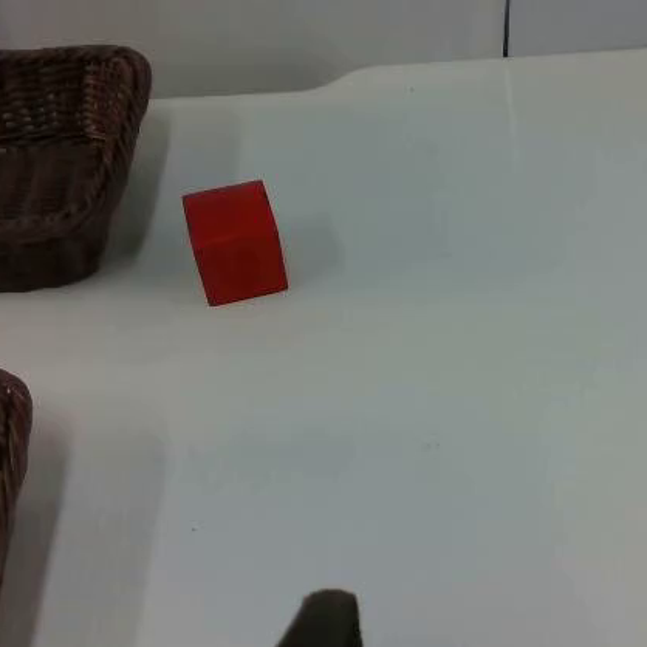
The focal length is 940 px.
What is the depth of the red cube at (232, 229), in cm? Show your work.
Real size ≈ 6.5 cm
Edges: (223, 188), (247, 297)
Apparent size = √((247 - 223)² + (297 - 188)²) = 112 px
Depth = focal length · real size / apparent size = 940 · 6.5 / 112 = 54.6 cm
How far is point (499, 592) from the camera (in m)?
0.43
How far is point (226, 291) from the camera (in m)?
0.56
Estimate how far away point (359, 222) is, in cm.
61.4
